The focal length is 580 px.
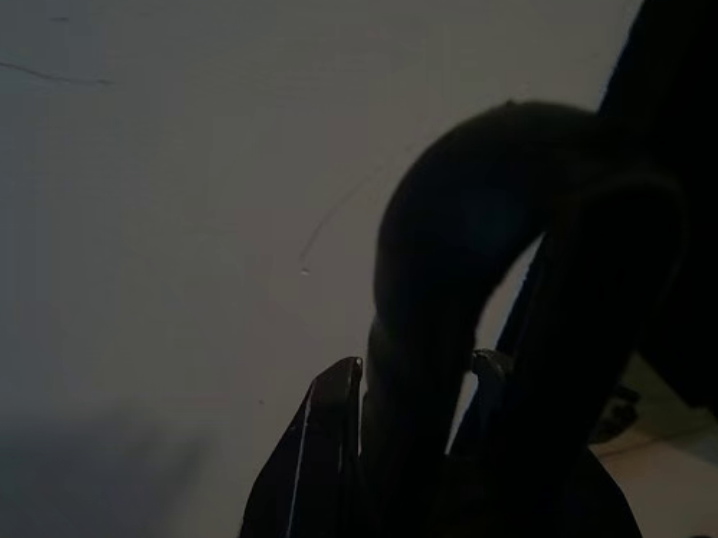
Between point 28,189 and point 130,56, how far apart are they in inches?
2.19

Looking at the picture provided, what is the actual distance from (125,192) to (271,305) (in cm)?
8.3

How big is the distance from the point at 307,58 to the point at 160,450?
20.7 cm

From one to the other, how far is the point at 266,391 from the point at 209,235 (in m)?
0.10

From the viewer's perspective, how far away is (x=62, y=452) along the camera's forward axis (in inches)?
10.57

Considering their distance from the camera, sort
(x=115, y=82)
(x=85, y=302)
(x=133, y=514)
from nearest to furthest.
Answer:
(x=115, y=82) → (x=85, y=302) → (x=133, y=514)

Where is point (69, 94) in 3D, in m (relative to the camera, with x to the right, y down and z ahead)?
(-0.087, -0.052, 0.175)

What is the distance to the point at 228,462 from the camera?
1.041ft

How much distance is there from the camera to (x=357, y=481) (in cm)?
7.2

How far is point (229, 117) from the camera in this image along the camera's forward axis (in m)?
0.20

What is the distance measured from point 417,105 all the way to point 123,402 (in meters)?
0.18

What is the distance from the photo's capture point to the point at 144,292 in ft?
0.76

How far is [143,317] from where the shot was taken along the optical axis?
23.8 cm

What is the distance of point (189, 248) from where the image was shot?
22.5cm

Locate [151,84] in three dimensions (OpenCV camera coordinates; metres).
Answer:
(-0.064, -0.057, 0.181)

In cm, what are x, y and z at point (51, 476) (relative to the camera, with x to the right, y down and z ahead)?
(-14.6, 9.8, 27.5)

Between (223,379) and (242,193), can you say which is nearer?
(242,193)

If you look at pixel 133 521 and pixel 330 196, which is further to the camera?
pixel 133 521

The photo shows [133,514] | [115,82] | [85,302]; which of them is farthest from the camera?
[133,514]

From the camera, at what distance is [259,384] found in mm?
288

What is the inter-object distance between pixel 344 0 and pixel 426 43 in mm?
35

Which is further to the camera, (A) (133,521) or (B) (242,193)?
(A) (133,521)

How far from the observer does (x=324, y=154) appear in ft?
0.72
